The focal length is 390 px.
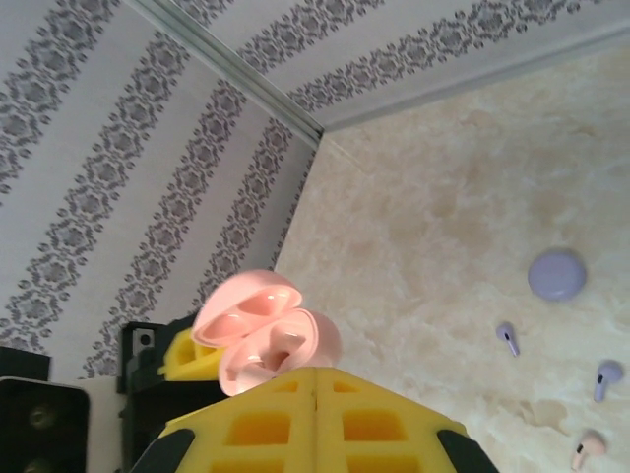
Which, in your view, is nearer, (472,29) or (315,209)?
(472,29)

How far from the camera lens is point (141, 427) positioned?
0.539 feet

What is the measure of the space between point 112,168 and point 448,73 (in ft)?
1.90

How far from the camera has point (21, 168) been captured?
1.881ft

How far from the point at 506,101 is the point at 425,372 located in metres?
0.38

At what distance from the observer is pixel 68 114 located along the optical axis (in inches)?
24.05

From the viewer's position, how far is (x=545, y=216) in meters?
0.43

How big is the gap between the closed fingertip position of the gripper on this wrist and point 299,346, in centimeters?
4.4

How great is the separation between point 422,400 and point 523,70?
18.30 inches

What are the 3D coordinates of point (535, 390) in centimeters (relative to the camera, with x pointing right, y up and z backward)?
(21.1, -14.4, -36.7)

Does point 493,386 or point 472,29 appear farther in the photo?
point 472,29

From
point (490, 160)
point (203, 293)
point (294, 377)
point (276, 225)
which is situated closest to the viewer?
point (294, 377)

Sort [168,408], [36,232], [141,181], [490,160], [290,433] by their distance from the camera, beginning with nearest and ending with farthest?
1. [290,433]
2. [168,408]
3. [490,160]
4. [36,232]
5. [141,181]

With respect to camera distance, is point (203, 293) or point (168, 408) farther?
point (203, 293)

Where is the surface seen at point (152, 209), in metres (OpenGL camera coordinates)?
(-0.294, 0.056, -0.696)

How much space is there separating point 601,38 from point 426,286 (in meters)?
0.38

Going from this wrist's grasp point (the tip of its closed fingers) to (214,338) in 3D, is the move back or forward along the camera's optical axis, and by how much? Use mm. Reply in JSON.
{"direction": "forward", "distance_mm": 58}

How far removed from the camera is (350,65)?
687 mm

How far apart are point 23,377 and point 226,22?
702mm

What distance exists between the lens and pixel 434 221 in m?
0.54

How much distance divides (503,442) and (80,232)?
652mm

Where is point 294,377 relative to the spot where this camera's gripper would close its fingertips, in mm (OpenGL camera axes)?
(-5, 6, 9)

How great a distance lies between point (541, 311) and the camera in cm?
39.1

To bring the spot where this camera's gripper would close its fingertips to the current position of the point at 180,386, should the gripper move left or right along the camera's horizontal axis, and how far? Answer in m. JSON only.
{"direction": "left", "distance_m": 0.061}

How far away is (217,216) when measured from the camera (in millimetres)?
777

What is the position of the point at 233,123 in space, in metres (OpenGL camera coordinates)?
(-0.168, 0.241, -0.798)

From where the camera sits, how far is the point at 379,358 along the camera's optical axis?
1.676 ft
